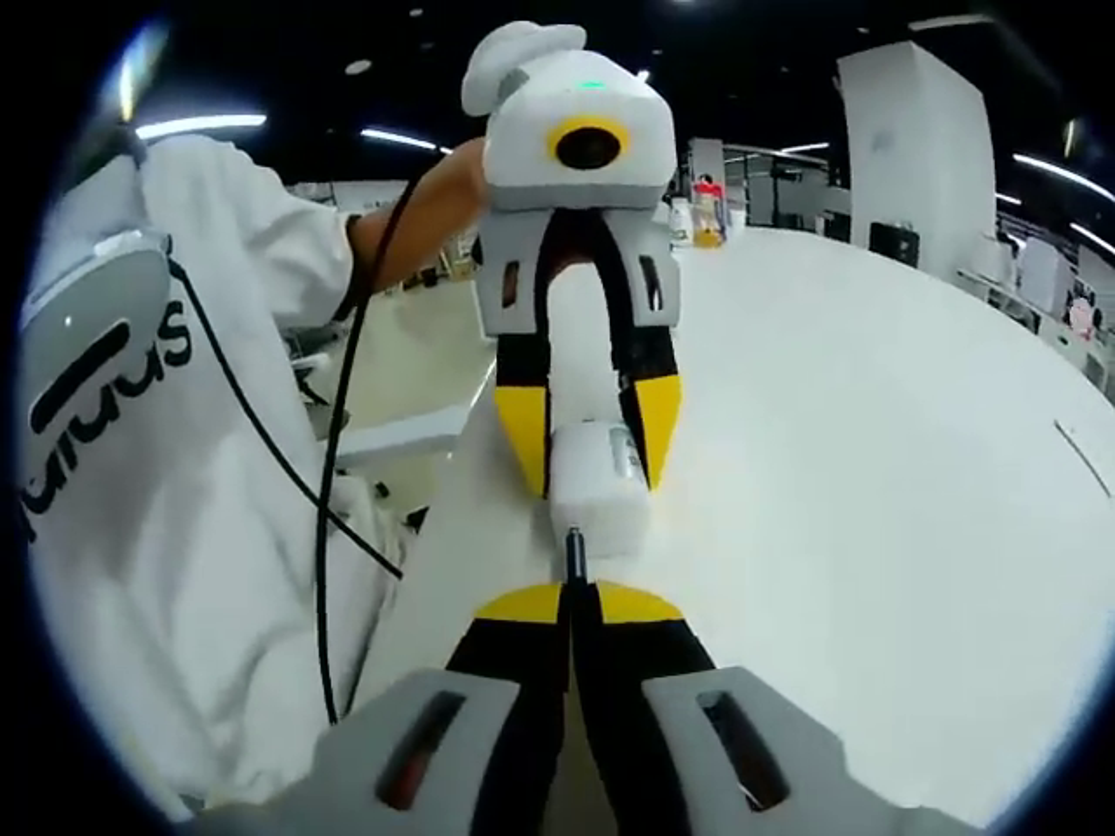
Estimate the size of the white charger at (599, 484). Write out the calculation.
True size ≈ 5.7 cm
Opposite edges: (599, 420), (599, 556)
Size in pixels = 556 − 420 = 136 px
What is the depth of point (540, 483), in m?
0.15
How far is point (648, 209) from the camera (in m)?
0.15
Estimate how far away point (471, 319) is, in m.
2.94
